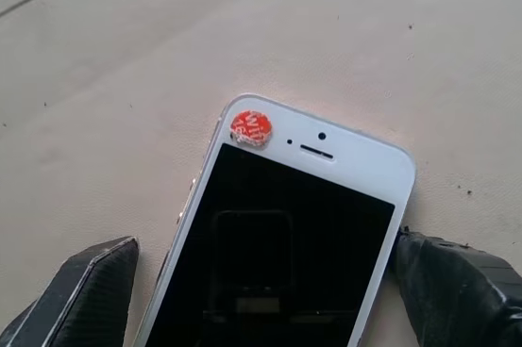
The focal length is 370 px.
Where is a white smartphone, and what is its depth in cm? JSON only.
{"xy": [238, 256], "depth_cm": 9.8}
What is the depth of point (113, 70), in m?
0.120
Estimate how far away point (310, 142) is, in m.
0.100
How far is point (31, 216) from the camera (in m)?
0.114
